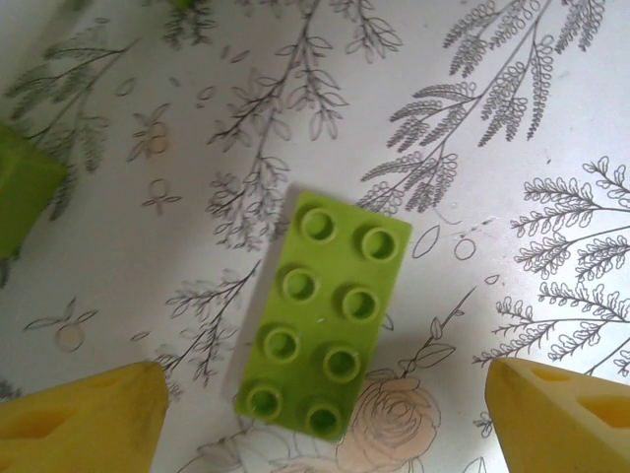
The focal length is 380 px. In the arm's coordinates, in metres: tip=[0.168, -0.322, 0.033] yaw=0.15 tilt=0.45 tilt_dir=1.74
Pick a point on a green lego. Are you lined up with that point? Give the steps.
Green lego: at (342, 255)
Where the gripper would land: (325, 367)
Error right in the image ~ 0.005 m
Error up in the image ~ 0.030 m
Image right, in the arm's axes = (cos(yaw), sin(yaw)) = (cos(0.15), sin(0.15)) = (0.989, 0.149)
Image up, in the arm's axes = (-sin(yaw), cos(yaw)) = (-0.149, 0.989)
Move = error right * image right + error up * image up = 0.005 * (0.989, 0.149) + 0.030 * (-0.149, 0.989) = (0.000, 0.030) m
Target = tip + move = (0.168, -0.322) + (0.000, 0.030) = (0.168, -0.292) m
Distance to move = sqrt(0.000**2 + 0.030**2) = 0.030 m
Lined up (within 0.02 m)? 0.030 >= 0.02, so no
